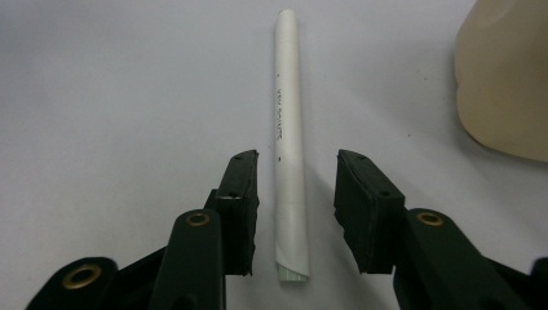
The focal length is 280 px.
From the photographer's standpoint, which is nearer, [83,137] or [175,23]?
[83,137]

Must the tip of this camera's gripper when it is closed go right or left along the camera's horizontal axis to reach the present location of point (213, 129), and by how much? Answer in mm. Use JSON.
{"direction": "left", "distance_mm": 39}

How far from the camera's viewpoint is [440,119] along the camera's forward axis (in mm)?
138

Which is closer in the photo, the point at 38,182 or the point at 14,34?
the point at 38,182

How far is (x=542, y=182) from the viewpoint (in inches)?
4.76

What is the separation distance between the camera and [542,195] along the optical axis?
0.388ft

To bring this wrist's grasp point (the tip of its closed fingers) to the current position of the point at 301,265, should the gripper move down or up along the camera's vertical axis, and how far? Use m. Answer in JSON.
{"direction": "down", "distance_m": 0.035}

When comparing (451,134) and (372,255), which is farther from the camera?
(451,134)

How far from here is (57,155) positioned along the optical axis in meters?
0.140

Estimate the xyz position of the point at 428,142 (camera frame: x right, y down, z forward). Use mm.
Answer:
(73, -6, 133)

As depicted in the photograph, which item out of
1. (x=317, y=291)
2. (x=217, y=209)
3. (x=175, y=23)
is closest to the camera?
(x=217, y=209)

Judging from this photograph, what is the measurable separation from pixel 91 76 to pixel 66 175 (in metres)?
0.063

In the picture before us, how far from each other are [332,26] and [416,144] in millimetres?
91

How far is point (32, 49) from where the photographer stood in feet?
0.583

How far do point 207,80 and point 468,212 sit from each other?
14.2 centimetres

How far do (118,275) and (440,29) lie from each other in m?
0.199

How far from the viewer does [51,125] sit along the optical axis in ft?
0.488

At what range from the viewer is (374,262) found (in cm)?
7.3

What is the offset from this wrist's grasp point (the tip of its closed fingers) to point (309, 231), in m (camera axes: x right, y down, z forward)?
(0.006, 0.025, 0.004)

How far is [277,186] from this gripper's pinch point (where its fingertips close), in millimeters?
14

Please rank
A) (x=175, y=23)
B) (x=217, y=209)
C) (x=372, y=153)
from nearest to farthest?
(x=217, y=209) < (x=372, y=153) < (x=175, y=23)

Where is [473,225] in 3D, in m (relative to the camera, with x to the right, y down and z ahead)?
(0.082, 0.029, 0.114)

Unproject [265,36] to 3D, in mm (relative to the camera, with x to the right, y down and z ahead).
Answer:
(-5, -72, 172)

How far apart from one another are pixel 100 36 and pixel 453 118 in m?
0.213

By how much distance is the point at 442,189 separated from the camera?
0.122 meters

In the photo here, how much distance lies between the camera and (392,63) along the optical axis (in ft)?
0.513
